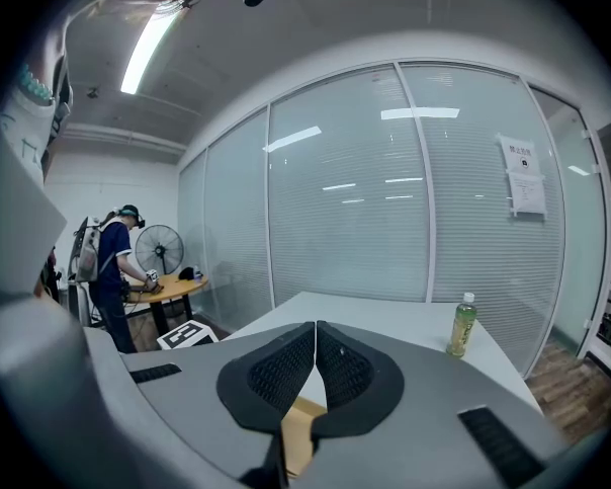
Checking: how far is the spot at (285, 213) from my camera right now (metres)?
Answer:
Approximately 1.091 m.
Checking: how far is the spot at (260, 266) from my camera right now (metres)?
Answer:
Approximately 1.236 m.
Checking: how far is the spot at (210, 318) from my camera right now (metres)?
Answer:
Approximately 1.858 m.
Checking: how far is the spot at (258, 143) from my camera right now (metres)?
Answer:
Approximately 1.191 m.
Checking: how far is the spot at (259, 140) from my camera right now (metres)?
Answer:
Approximately 1.185 m.
